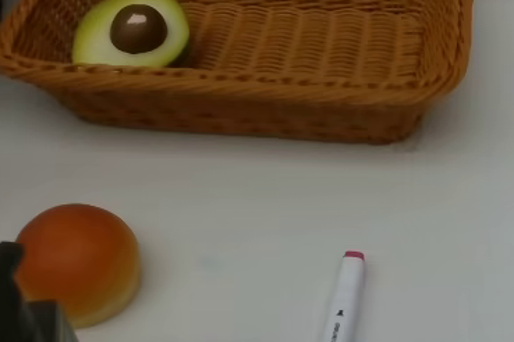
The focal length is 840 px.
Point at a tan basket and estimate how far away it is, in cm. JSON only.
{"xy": [284, 95], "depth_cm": 49.4}
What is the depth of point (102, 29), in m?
0.569
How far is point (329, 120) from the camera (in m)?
0.531
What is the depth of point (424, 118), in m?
0.572
